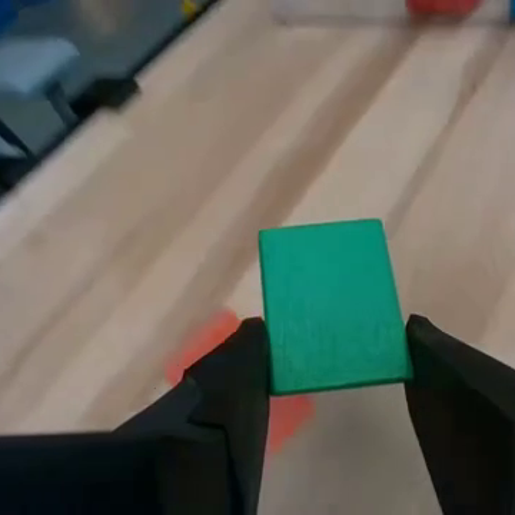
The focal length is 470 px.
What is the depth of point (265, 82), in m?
0.284
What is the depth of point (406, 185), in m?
0.202
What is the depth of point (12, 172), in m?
0.301
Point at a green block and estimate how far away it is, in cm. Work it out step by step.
Pixel: (332, 312)
Edges: (325, 223), (342, 386)
Size in the image = sqrt((342 - 325)^2 + (386 - 223)^2) = 164 px
Real size: about 3.7 cm
Distance from the camera = focal length * real size / size in the image = 470 * 3.7 / 164 = 10.6 cm
